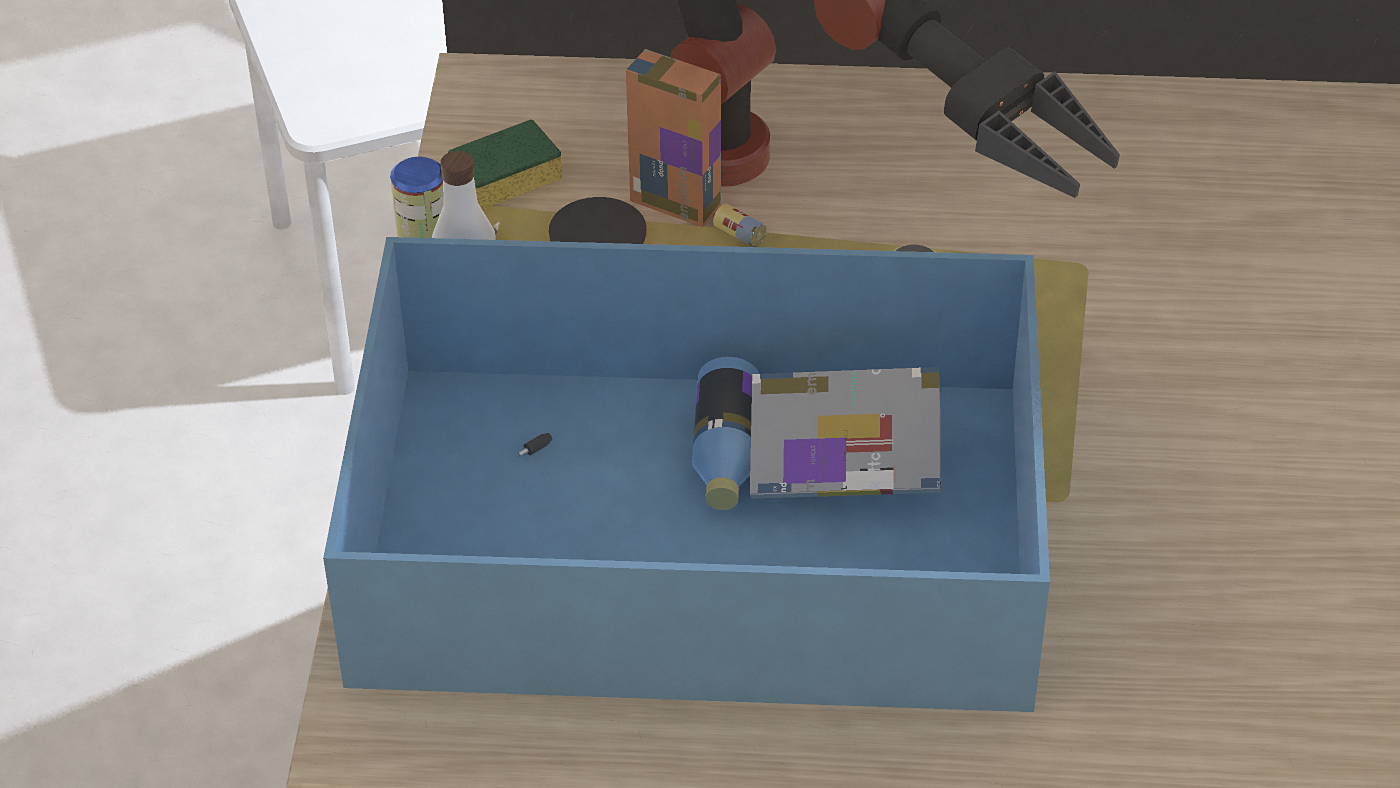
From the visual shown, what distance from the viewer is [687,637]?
2.36 metres

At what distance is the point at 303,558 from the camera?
3767 mm

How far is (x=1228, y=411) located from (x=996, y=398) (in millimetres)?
221

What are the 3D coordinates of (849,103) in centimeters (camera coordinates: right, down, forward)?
(16.1, -31.2, 299.5)

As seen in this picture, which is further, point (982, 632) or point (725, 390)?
point (725, 390)

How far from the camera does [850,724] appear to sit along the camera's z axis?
239.7 centimetres

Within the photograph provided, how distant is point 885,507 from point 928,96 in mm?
611

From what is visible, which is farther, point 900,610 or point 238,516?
point 238,516

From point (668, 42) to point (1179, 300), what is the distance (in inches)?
28.05

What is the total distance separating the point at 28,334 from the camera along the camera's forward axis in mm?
4082

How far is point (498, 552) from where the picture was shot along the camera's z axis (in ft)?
8.32

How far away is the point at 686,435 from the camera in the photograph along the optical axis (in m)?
2.64

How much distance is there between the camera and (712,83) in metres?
2.75

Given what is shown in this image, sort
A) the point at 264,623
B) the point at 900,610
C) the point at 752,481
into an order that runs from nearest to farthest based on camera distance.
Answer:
the point at 900,610 < the point at 752,481 < the point at 264,623

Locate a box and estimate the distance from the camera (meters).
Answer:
[674,137], 2.788 meters

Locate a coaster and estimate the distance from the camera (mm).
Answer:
(598, 222), 2854 mm

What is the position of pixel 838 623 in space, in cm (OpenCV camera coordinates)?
(11.6, 19.2, 233.4)

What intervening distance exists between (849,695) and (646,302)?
0.45m

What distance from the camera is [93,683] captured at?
11.863 feet
